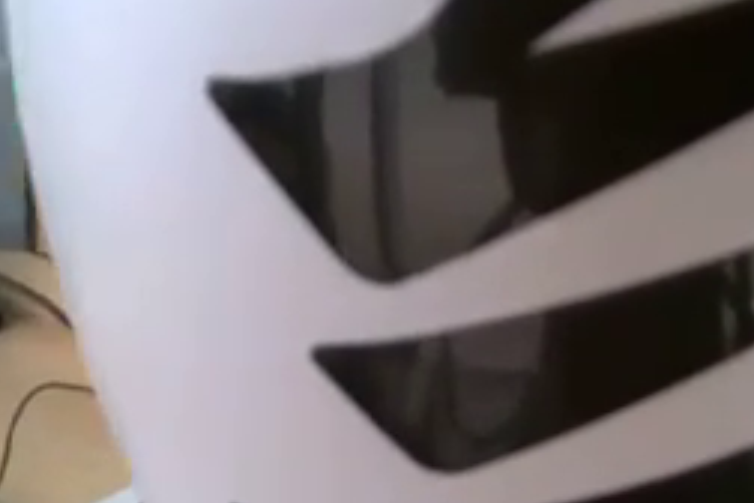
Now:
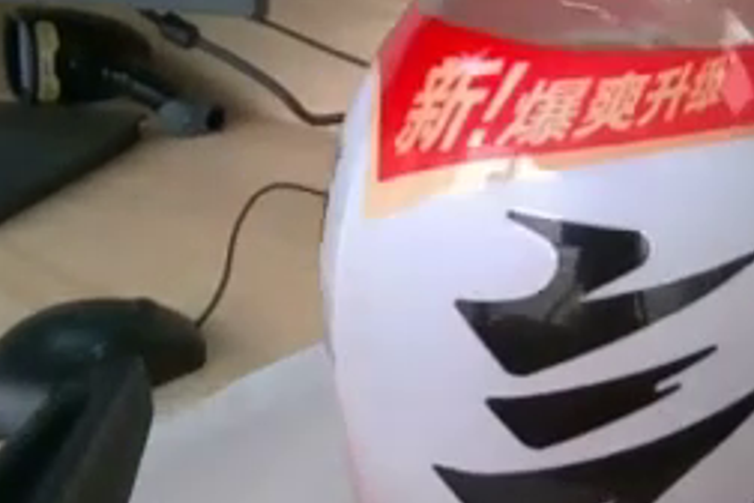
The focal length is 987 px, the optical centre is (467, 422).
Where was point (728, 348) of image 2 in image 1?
moved
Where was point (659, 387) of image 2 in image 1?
moved
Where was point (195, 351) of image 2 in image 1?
out of view
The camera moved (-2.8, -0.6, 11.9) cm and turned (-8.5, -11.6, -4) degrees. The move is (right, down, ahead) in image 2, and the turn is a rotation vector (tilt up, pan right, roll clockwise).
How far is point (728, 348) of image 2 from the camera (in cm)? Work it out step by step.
Match in image 1: it moved, so can't triangulate
Depth ≈ 8.5 cm
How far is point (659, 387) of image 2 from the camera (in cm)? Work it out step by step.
Match in image 1: it moved, so can't triangulate
Depth ≈ 8.7 cm
